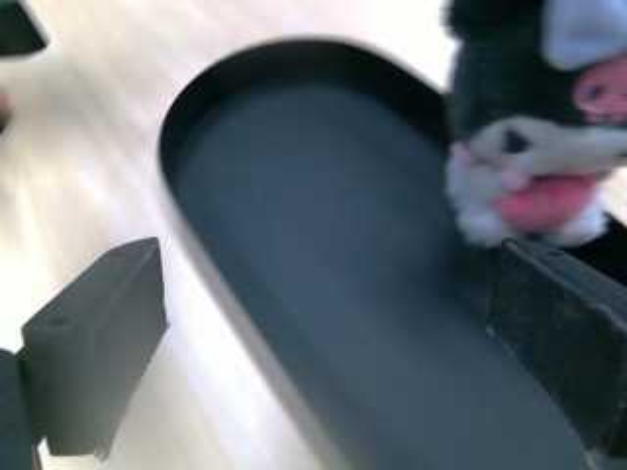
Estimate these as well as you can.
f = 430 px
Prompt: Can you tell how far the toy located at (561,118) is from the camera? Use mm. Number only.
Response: 126

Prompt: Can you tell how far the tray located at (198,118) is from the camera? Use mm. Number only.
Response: 264

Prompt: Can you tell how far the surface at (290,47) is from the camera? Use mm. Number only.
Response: 264

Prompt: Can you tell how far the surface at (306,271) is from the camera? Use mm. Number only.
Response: 213

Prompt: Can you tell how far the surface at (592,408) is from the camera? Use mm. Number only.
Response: 69

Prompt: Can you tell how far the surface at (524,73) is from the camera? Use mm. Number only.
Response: 124

